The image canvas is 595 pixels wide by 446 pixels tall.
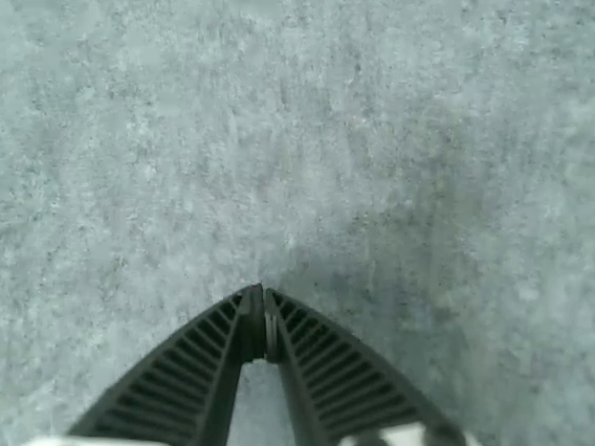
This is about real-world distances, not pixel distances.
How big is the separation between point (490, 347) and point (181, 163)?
0.131 metres

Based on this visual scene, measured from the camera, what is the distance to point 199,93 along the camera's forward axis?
201 millimetres

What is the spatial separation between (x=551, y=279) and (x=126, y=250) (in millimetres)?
152

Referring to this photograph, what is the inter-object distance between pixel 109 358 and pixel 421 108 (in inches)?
5.95

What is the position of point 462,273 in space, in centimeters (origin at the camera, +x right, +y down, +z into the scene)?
(5.8, 1.8, 16.8)

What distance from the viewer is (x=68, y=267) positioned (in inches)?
6.85

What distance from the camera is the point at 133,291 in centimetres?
17.0

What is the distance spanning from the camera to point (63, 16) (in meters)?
0.220

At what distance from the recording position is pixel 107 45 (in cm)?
21.2

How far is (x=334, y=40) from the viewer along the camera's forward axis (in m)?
0.209

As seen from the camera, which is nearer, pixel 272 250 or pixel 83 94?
pixel 272 250

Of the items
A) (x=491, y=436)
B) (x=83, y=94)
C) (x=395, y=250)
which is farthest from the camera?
(x=83, y=94)

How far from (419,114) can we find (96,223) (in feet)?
0.440

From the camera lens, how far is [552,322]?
0.161 m

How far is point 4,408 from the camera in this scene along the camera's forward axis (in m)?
0.157

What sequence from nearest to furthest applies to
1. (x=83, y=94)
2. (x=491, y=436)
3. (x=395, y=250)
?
(x=491, y=436) → (x=395, y=250) → (x=83, y=94)

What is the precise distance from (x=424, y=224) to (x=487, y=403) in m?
0.063

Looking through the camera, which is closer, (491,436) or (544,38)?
(491,436)

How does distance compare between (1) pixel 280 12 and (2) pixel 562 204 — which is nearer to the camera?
(2) pixel 562 204

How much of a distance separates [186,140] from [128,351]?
0.084 metres

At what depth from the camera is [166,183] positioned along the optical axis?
185 mm

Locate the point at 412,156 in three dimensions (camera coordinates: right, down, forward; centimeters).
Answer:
(4.5, -2.6, 18.6)

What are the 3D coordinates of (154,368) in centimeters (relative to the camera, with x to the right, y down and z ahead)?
(-2.9, 3.0, 9.7)
